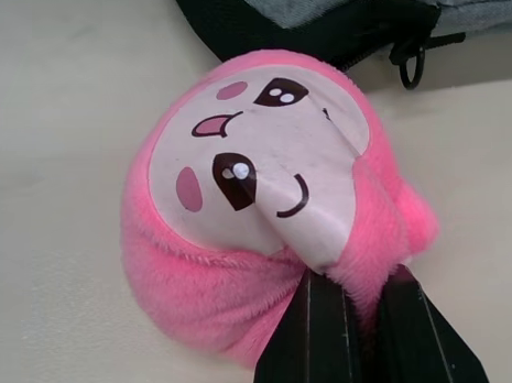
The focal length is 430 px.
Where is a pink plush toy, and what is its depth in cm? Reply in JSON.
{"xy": [265, 177], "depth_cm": 7.9}
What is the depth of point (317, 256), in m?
0.08
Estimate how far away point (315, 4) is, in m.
0.14
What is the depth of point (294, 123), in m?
0.09
